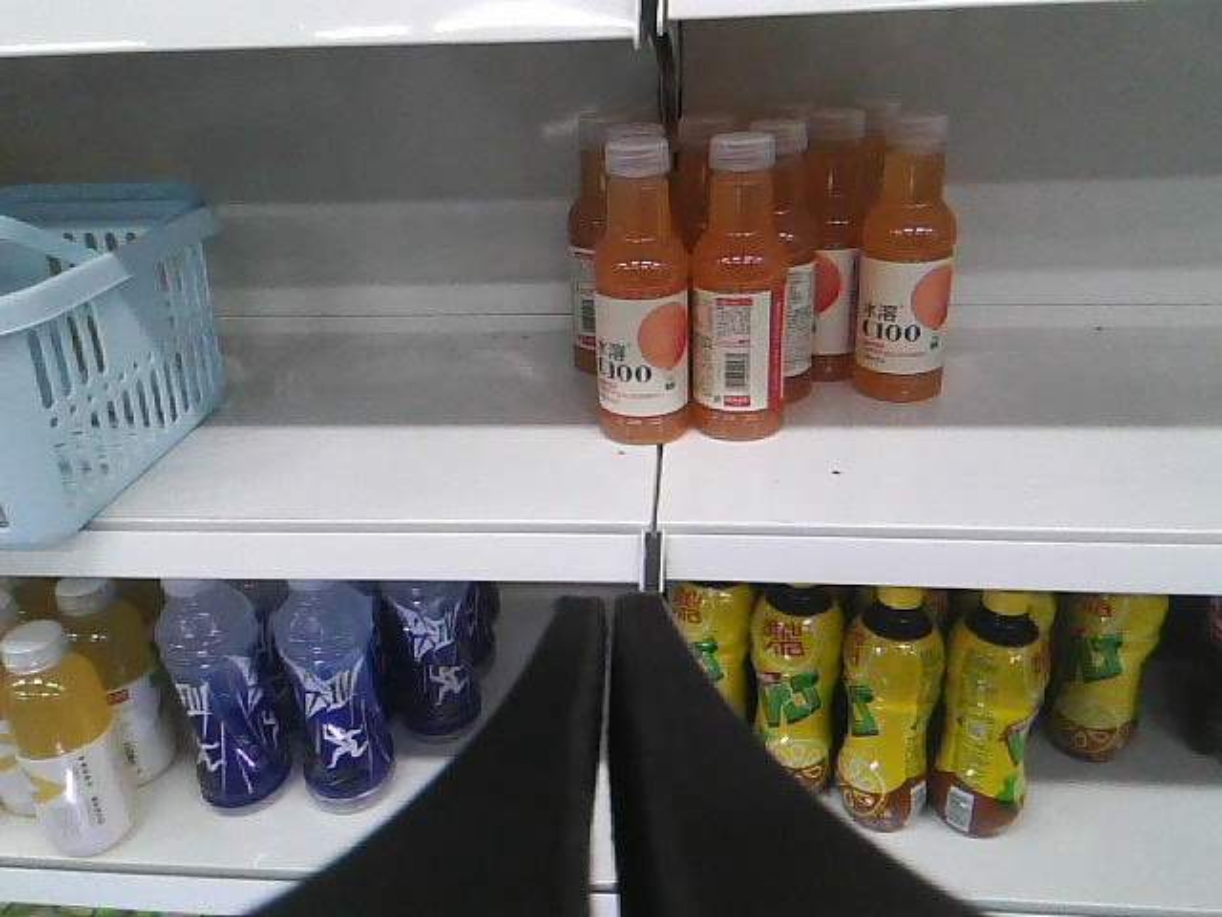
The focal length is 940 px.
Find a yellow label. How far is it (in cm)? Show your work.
Location: (795, 650)
Endpoints: (757, 690), (831, 694)
Size in pixels = sqrt((831 - 757)^2 + (694 - 690)^2) = 74 px
Real size: about 5.4 cm
Depth = focal length * real size / size in pixels = 940 * 5.4 / 74 = 68.6 cm
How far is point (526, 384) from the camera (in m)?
0.750
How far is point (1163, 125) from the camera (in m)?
0.741
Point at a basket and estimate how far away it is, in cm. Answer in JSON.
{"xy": [107, 329], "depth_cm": 57.2}
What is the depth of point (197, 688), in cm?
70.2
